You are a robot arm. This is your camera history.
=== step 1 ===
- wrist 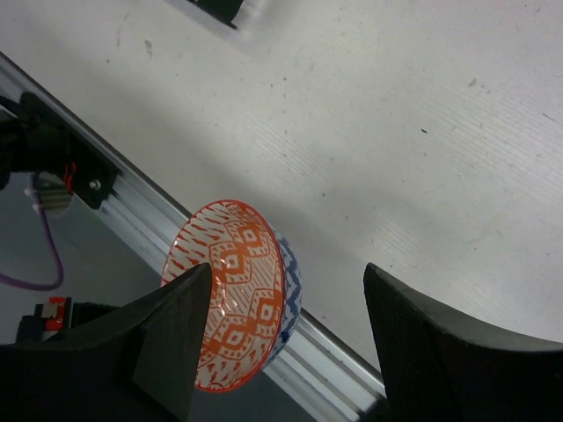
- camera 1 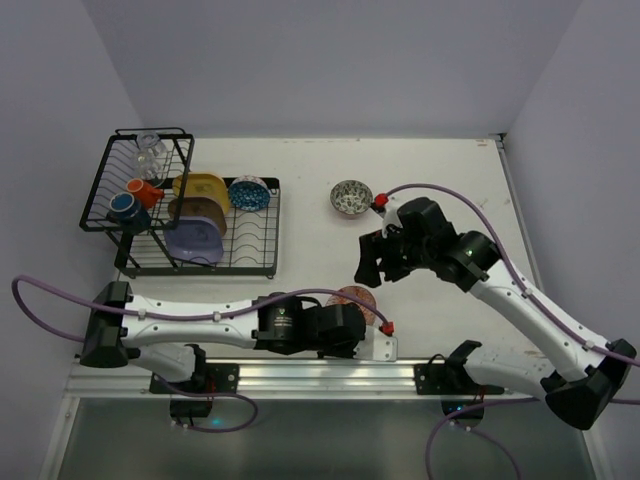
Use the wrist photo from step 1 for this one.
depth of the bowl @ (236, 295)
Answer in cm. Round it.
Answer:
25
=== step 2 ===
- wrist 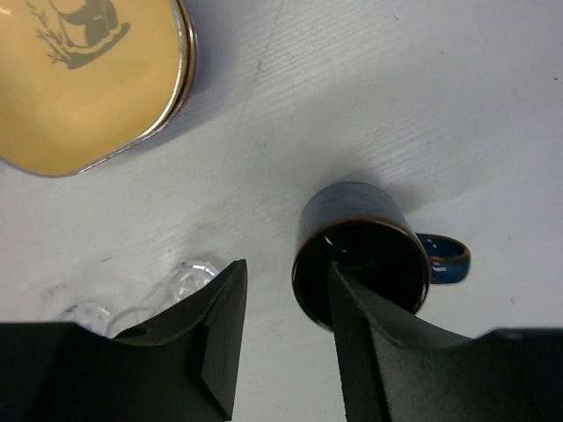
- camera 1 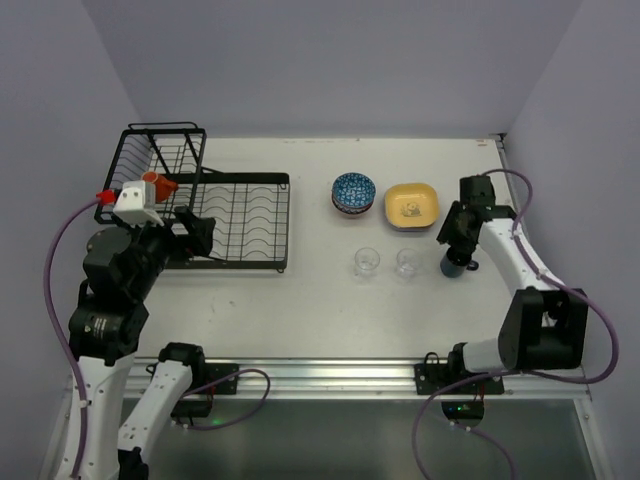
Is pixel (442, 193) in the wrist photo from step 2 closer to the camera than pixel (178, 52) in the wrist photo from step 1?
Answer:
yes
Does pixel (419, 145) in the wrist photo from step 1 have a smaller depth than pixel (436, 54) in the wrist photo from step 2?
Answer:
no
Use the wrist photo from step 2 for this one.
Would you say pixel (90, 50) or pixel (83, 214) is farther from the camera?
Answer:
pixel (83, 214)
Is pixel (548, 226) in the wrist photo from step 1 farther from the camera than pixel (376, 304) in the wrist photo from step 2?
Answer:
yes
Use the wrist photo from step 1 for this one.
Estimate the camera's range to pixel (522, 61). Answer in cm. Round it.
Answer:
27
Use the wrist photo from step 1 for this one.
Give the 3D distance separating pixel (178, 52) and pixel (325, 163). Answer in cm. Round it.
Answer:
22
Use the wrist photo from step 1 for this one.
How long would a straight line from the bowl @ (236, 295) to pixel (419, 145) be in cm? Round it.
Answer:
20
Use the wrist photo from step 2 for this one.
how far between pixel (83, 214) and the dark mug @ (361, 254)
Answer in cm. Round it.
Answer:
20
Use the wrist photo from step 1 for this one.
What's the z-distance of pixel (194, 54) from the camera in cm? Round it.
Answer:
38
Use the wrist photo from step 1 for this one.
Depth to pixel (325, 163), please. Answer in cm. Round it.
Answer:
34
